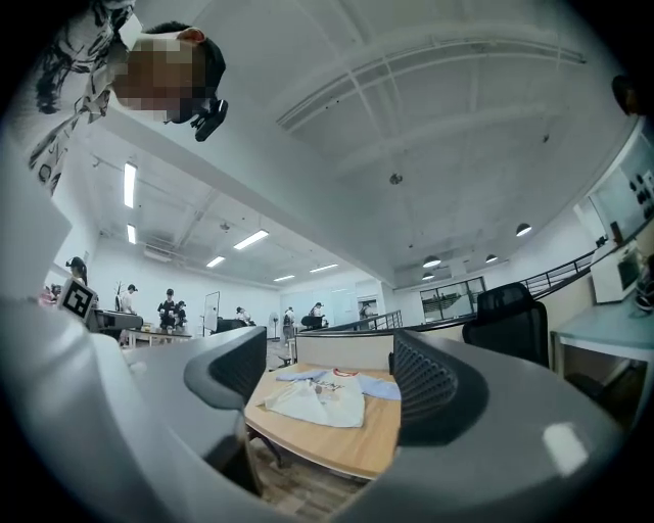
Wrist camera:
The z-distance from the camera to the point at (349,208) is 312.9cm.
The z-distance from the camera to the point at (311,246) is 554.8cm.
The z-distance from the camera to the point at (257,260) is 619.5cm.
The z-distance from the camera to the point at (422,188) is 297.5cm.
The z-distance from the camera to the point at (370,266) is 364.5cm.
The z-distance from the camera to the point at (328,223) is 220.4cm.
